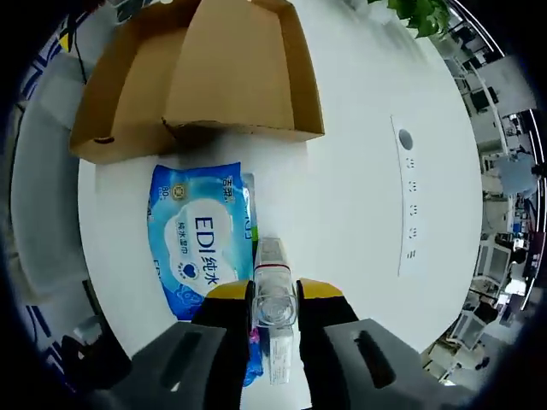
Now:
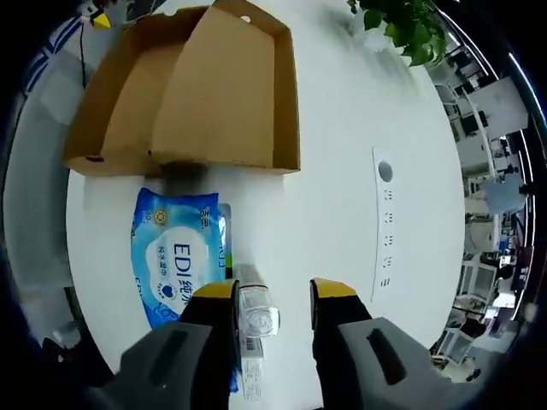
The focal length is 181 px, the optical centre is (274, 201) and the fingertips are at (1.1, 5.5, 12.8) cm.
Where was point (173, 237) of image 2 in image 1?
[194, 210]
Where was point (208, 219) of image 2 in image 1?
[232, 188]
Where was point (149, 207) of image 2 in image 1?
[165, 182]
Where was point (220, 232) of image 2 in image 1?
[244, 201]
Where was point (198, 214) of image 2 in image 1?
[221, 184]
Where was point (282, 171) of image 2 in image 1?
[304, 136]
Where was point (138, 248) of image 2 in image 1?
[155, 227]
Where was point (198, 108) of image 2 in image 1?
[212, 77]
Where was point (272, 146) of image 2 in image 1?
[291, 110]
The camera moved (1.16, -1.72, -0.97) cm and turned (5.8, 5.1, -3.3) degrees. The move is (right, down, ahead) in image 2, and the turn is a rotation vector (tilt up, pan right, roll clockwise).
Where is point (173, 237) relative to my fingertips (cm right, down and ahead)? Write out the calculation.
Same point in image 1: (194, 210)
Lens distortion: too large to triangulate
Depth by eye ≈ 16.4 cm
Right of the camera ≈ -10.4 cm
Down from the camera ≈ 3.7 cm
Offset = (right, down, depth) - fingertips = (-10.4, 3.7, 16.4) - (1.1, 5.5, 12.8) = (-11.5, -1.8, 3.6) cm
Would the fingertips close on that exact spot? no
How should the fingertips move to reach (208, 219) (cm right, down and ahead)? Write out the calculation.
Same point in image 1: (232, 188)
Lens distortion: too large to triangulate
Depth by eye ≈ 17.7 cm
Right of the camera ≈ -6.7 cm
Down from the camera ≈ 1.9 cm
Offset = (right, down, depth) - fingertips = (-6.7, 1.9, 17.7) - (1.1, 5.5, 12.8) = (-7.8, -3.6, 4.9) cm
Would the fingertips close on that exact spot? no
